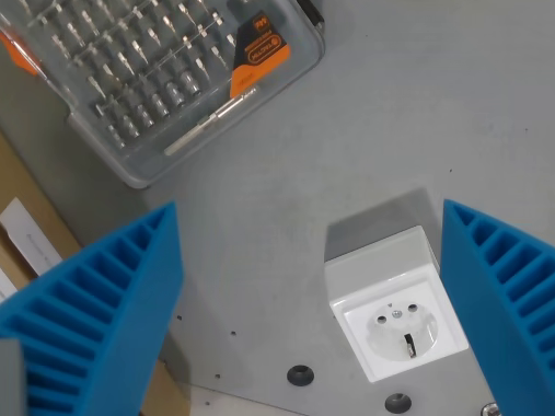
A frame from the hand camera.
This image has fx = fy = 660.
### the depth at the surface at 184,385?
44.7 cm.

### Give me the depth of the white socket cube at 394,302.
36.2 cm.

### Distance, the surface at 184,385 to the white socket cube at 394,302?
16.7 cm.

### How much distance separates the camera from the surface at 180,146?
35.3 cm.

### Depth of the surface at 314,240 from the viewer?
39.7 cm.

